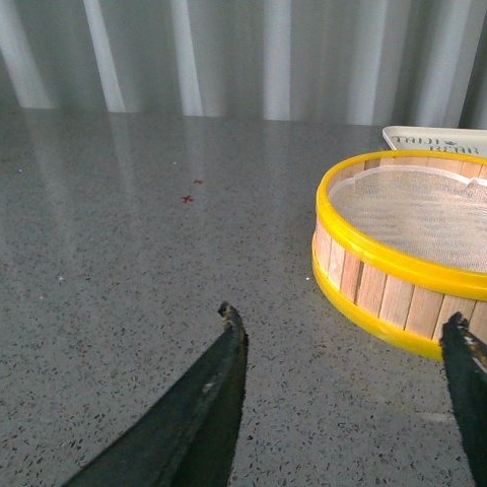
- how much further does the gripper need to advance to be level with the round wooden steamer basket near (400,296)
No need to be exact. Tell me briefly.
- 12 cm more.
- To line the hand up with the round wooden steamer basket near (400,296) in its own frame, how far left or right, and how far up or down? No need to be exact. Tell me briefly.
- The gripper should go 5 cm right and 8 cm down.
